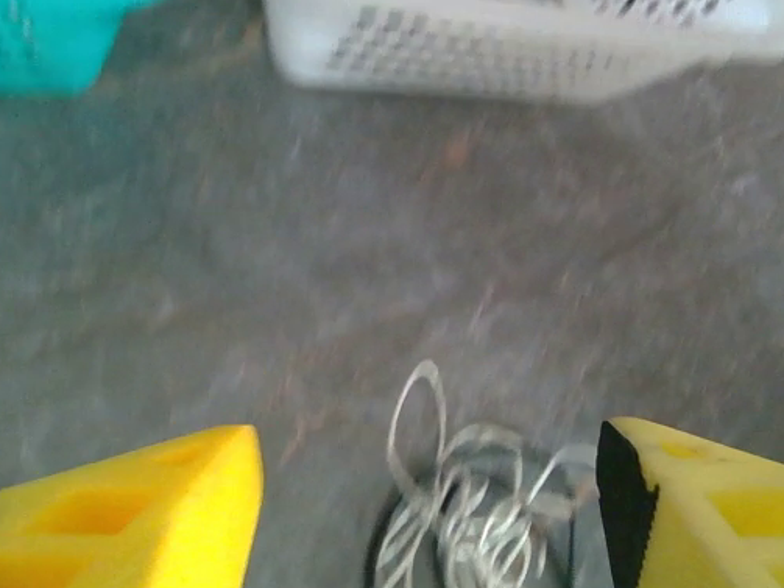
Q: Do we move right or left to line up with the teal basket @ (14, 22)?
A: left
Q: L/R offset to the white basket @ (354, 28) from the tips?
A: 1.1 in to the left
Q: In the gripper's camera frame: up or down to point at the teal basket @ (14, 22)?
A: up
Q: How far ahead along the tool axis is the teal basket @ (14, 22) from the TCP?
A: around 4.6 in
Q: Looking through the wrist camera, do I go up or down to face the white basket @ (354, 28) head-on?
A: up
